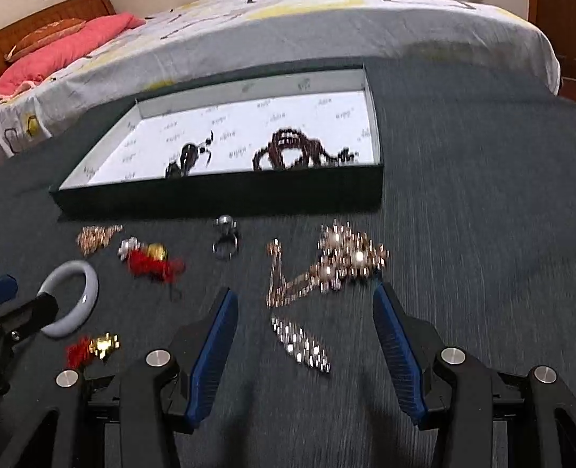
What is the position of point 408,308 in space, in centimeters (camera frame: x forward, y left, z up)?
(17.0, -6.6, -4.2)

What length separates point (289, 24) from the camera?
1.703ft

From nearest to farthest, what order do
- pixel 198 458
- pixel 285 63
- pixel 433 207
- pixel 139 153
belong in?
pixel 198 458 < pixel 433 207 < pixel 139 153 < pixel 285 63

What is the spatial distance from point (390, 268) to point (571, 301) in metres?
0.12

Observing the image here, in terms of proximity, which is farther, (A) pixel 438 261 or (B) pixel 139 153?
(B) pixel 139 153

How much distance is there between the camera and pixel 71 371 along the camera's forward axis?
6.9 centimetres

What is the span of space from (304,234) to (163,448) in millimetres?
181

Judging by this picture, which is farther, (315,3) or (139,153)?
(315,3)

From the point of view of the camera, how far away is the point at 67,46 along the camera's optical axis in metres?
1.03

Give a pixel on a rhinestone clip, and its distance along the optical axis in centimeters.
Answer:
[302, 344], 16.6 centimeters

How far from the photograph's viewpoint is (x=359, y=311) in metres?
0.17

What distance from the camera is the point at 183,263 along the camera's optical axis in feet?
0.72

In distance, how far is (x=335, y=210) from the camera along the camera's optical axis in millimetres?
233

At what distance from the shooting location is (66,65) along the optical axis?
1.01 meters

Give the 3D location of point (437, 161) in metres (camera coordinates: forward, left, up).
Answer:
(0.250, -0.125, 0.060)

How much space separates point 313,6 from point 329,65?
17.8 centimetres

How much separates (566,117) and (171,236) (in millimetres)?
446

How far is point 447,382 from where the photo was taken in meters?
0.07
